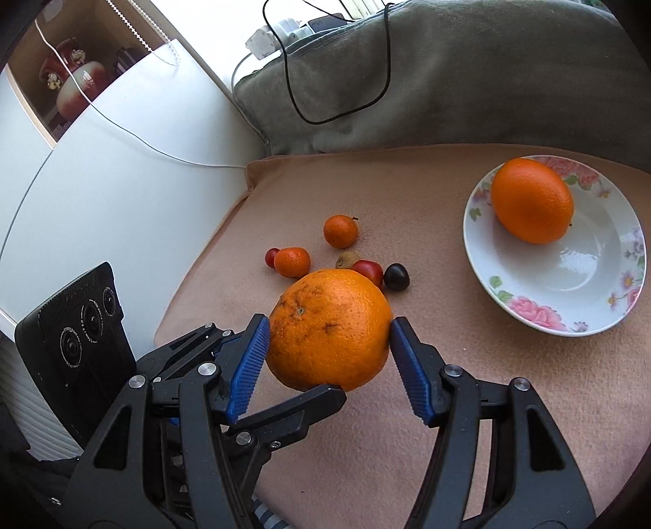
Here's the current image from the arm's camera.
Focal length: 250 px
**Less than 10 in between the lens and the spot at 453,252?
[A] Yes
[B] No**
[A]

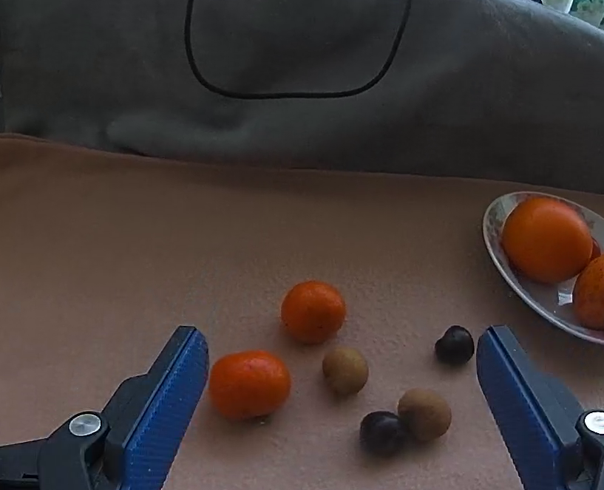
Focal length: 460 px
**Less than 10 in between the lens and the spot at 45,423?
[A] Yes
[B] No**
[A]

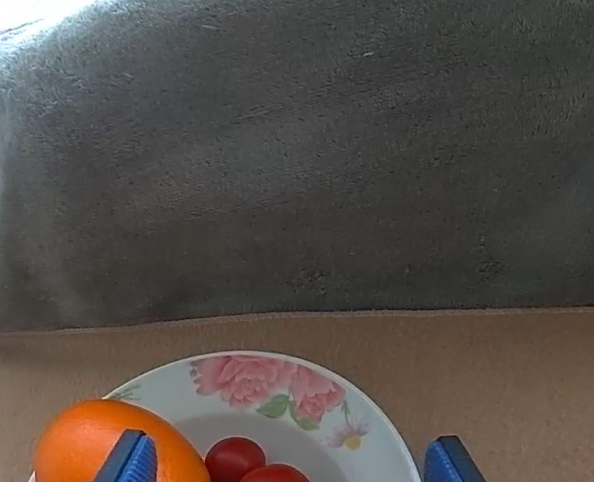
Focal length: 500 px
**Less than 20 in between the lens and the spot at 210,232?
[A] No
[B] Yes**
[B]

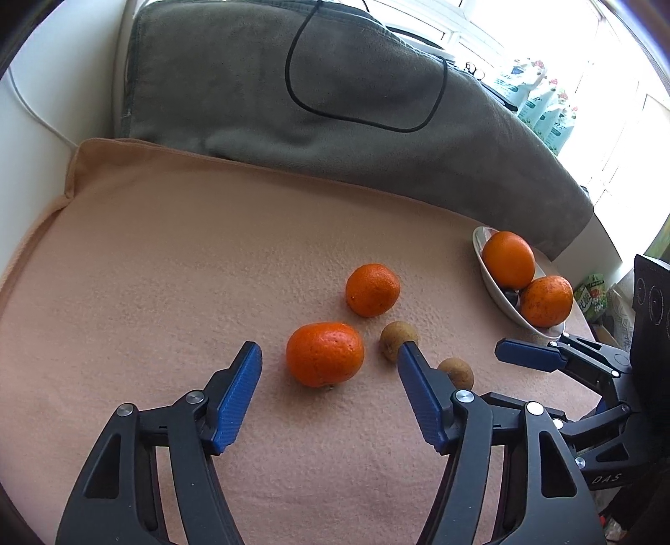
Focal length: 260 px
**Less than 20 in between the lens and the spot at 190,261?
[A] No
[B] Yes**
[B]

